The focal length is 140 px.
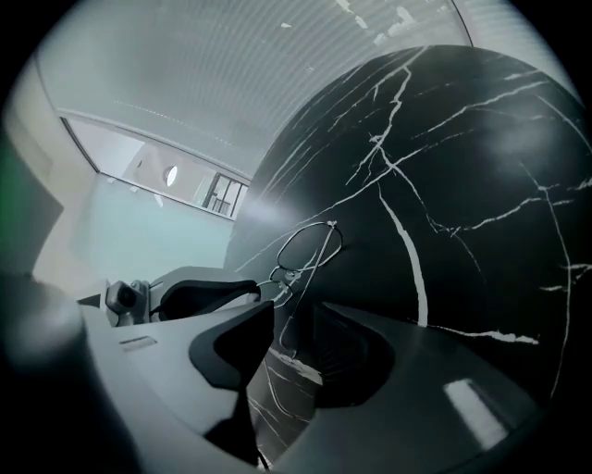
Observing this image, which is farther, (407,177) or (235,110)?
(235,110)

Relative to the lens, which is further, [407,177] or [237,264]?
[237,264]

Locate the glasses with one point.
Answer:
(285, 293)

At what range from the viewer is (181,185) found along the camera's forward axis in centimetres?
165.0

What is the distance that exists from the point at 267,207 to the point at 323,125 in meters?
0.19

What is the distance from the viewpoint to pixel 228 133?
506 millimetres

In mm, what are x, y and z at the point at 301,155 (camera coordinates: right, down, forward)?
(11, -147, 238)

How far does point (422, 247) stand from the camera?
6.7 centimetres

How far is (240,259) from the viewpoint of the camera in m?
0.34

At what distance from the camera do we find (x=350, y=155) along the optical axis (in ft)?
0.45

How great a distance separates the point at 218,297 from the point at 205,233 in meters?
1.66

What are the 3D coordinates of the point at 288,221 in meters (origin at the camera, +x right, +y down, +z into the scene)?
(-0.010, -0.018, 0.202)

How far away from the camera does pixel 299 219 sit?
18.1cm

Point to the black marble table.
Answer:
(462, 184)

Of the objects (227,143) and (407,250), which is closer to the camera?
(407,250)

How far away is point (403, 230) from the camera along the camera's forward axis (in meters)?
0.08

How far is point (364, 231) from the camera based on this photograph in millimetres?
102

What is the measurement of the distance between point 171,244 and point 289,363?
1.68 meters

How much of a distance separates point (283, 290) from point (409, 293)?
0.13 metres
